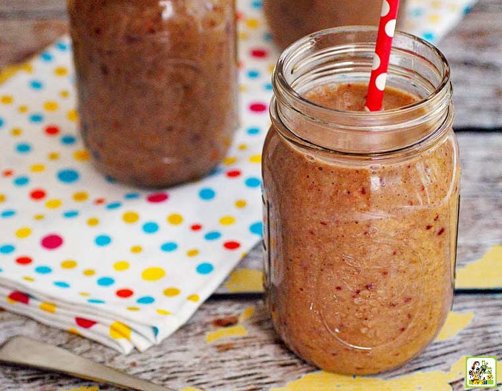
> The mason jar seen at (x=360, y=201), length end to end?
14 cm end to end.
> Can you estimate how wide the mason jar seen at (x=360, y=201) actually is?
The mason jar seen at (x=360, y=201): about 8 cm.
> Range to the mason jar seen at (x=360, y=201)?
Somewhere near 45 cm.
